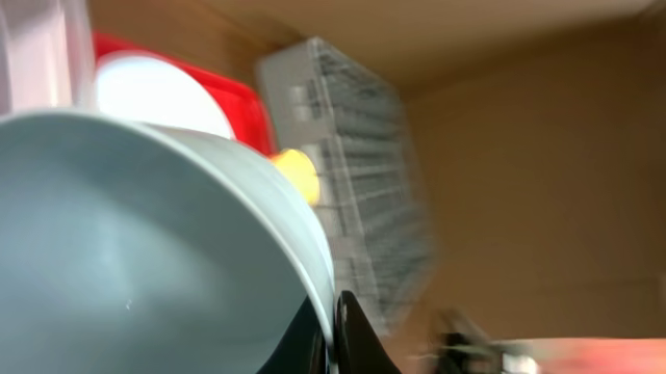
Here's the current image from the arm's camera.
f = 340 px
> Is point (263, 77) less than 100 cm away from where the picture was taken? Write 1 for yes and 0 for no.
1
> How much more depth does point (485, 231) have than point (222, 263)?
around 86.8 cm
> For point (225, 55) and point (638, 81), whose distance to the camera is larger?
point (638, 81)
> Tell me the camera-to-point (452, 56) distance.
around 80.5 cm
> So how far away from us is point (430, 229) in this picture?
around 106.4 cm
